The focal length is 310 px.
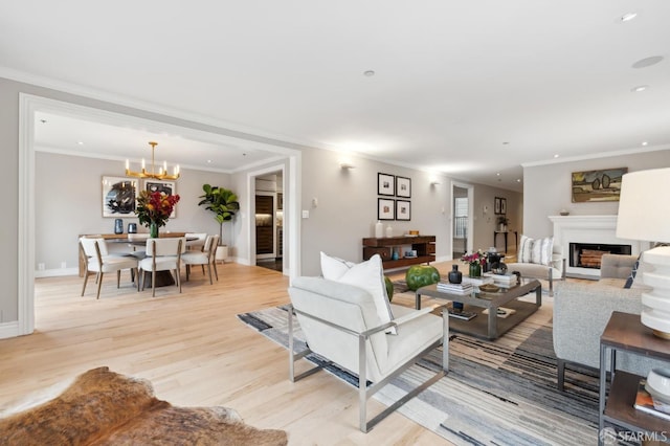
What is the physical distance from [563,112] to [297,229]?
389cm

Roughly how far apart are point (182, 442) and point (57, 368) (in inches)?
60.0

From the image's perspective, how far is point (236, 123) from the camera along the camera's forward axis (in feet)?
14.0

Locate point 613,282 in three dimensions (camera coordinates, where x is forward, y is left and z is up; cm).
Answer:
(319, -286, -61)

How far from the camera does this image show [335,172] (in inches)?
222

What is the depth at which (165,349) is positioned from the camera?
2.62 metres

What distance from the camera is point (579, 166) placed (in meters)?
6.24

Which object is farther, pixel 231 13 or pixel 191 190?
pixel 191 190

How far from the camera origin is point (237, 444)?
4.97ft

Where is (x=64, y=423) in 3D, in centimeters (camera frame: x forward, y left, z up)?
(168, 146, -108)

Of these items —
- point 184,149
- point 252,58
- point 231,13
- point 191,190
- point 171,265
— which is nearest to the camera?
point 231,13

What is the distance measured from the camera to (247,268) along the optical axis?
6961 millimetres

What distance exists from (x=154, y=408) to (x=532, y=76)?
12.8ft

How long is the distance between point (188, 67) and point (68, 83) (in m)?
1.35

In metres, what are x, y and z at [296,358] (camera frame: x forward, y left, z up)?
(2.15, 0.26, -0.93)

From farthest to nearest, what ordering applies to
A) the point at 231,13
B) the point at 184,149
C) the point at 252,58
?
the point at 184,149
the point at 252,58
the point at 231,13

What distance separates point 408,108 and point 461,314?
240 cm

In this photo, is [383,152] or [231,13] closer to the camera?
[231,13]

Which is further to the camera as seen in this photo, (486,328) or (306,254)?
(306,254)

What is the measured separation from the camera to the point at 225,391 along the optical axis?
6.51ft

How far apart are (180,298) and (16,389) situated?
2.24m

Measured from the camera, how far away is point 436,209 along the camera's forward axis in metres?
8.05

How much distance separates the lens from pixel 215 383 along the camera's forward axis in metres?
2.07
